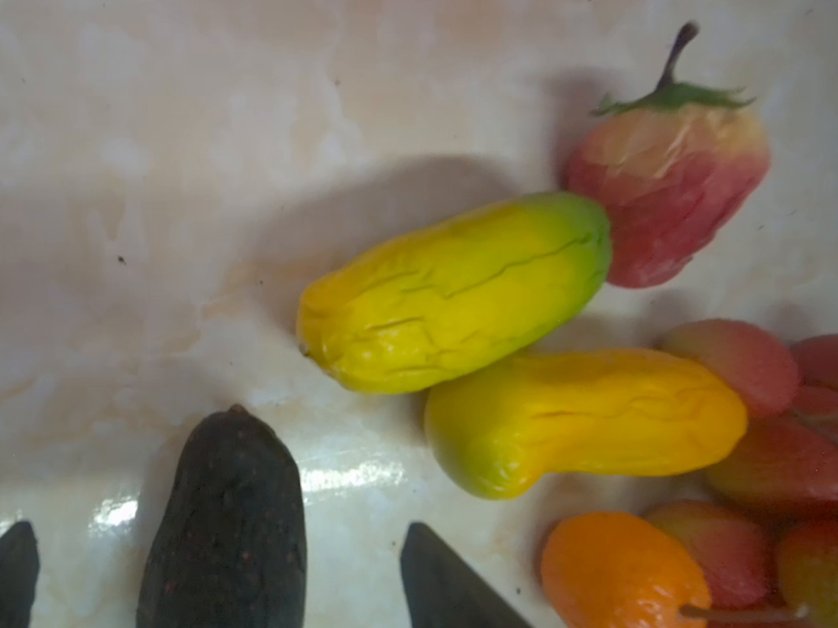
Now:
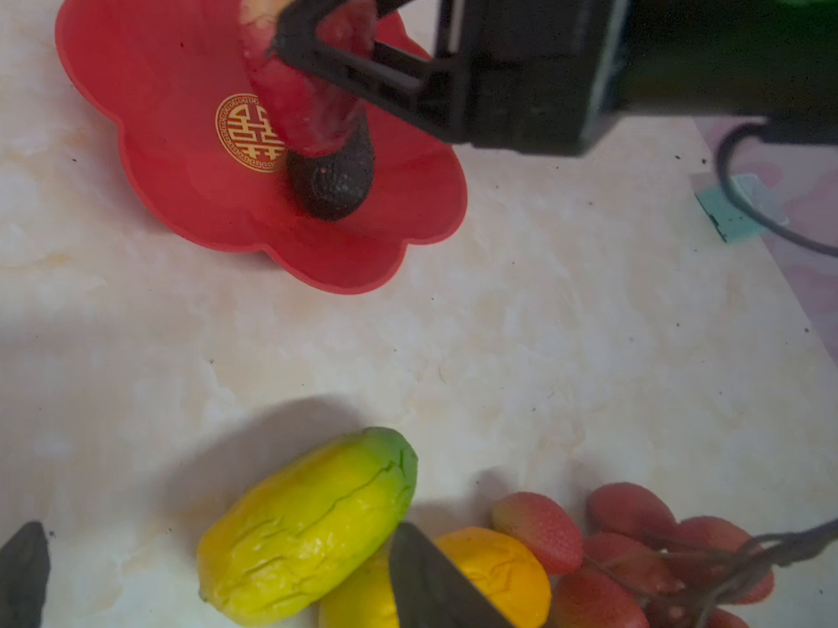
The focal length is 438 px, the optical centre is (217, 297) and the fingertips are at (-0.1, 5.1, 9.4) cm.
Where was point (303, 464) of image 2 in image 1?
[462, 219]
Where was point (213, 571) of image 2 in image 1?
[326, 320]
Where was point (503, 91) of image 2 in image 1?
out of view
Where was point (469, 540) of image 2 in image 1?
[643, 358]
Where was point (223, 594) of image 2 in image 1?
[335, 348]
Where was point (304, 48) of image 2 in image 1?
out of view
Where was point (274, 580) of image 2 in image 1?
[406, 343]
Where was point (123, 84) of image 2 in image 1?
out of view
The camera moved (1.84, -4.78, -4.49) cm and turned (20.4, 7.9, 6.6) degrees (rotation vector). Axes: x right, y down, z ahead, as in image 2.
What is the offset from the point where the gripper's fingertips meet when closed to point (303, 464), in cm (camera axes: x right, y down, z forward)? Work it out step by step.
In image 1: (462, 219)
Lens distortion: small, but non-square pixels can throw off triangulation
Estimated depth: about 19.2 cm
Right of the camera: about 3.8 cm
Down from the camera: about 6.8 cm
Offset = (right, down, depth) - fingertips = (3.8, 6.8, 19.2) - (-0.1, 5.1, 9.4) = (3.9, 1.7, 9.8) cm
Between the fingers? no
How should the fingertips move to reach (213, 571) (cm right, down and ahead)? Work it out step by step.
In image 1: (326, 320)
Lens distortion: small, but non-square pixels can throw off triangulation
Estimated depth: about 16.2 cm
Right of the camera: about -0.1 cm
Down from the camera: about 9.5 cm
Offset = (right, down, depth) - fingertips = (-0.1, 9.5, 16.2) - (-0.1, 5.1, 9.4) = (0.0, 4.4, 6.8) cm
Between the fingers? no
